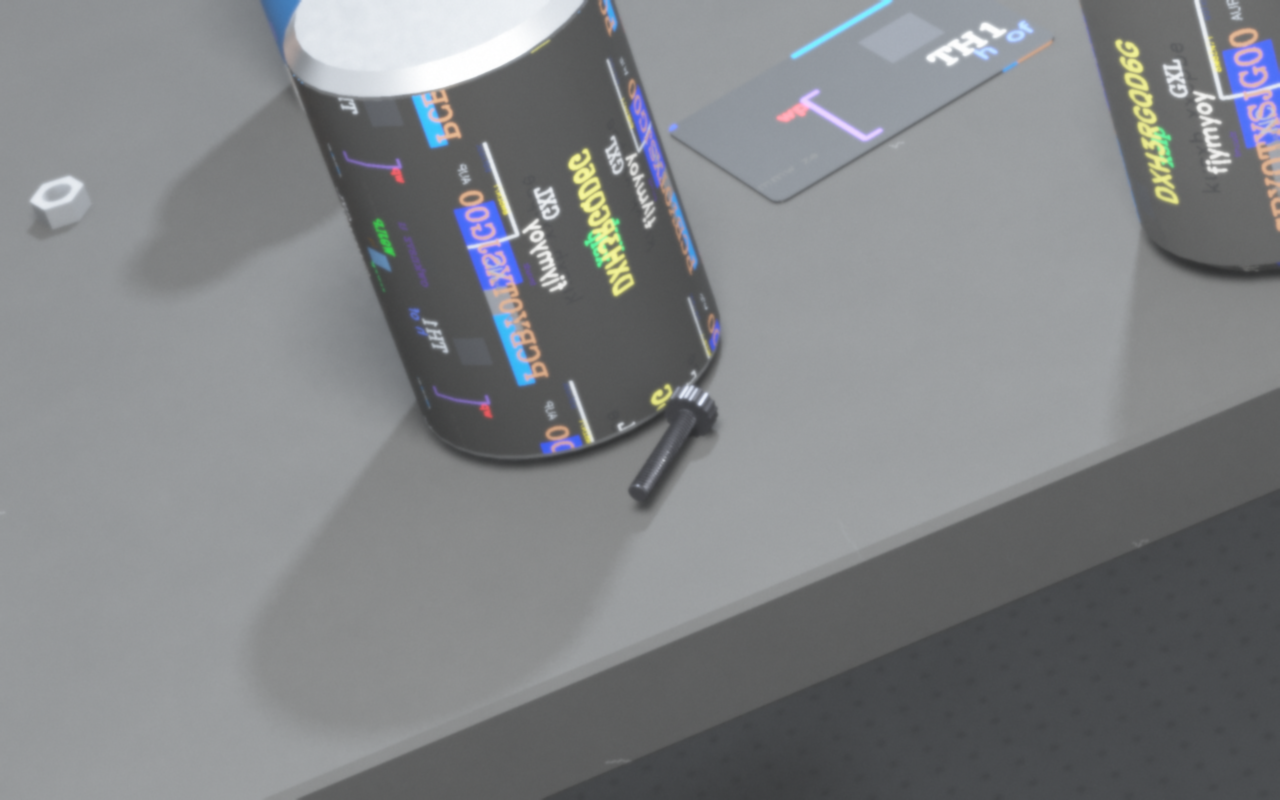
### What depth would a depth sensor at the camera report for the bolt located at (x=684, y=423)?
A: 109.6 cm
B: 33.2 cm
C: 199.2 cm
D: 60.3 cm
A

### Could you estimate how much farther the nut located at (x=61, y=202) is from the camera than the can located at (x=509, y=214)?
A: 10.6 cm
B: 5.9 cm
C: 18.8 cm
C

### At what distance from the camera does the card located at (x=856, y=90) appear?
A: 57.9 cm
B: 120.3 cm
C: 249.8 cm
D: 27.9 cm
B

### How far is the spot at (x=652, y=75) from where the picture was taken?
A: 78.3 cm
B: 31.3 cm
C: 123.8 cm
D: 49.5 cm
C

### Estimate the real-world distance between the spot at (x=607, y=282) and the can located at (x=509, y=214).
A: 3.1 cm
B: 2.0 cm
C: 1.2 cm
A

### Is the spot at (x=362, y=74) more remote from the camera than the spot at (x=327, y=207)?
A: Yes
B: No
B

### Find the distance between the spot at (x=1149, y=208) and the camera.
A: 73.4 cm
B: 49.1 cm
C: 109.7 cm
C

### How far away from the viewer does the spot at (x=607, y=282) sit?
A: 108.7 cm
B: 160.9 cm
A

